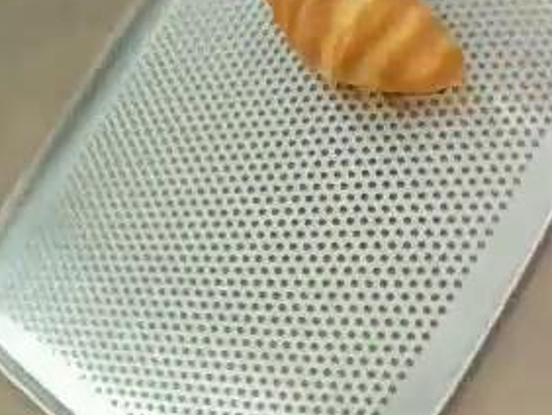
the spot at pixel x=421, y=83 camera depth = 389 millimeters
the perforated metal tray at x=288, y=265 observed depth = 406 millimeters
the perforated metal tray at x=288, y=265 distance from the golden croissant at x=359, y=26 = 140 millimeters
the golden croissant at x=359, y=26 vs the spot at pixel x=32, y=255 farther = the spot at pixel x=32, y=255
